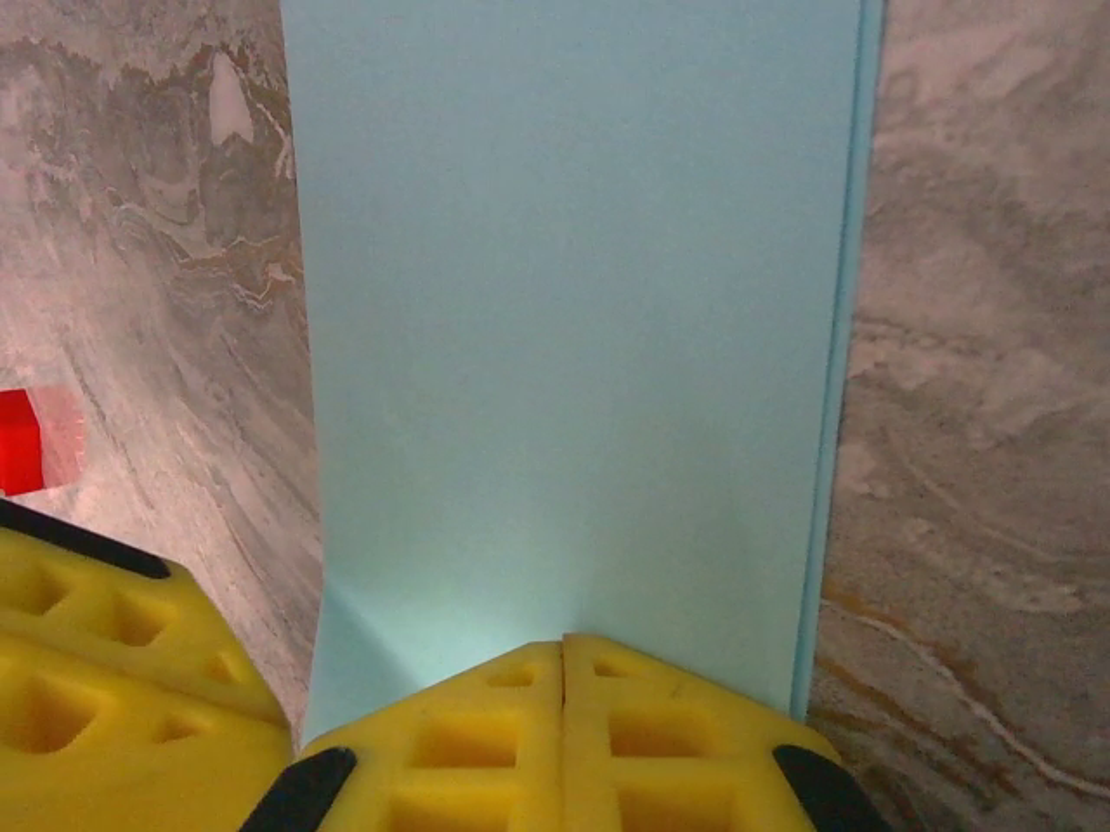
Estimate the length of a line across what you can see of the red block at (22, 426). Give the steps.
Physical span ≈ 6.3 cm
Endpoints: (22, 390), (22, 493)
Span in pixels = 493 - 390 = 103 px
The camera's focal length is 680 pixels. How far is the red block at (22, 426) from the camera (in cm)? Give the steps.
Depth = focal length · physical span / span in pixels = 680 · 6.3 / 103 = 41.6 cm
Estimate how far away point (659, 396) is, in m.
0.076
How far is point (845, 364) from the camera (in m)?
0.061
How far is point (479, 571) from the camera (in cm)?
10.7
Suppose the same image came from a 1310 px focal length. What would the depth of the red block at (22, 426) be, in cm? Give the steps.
Depth = focal length · physical span / span in pixels = 1310 · 6.3 / 103 = 80.1 cm
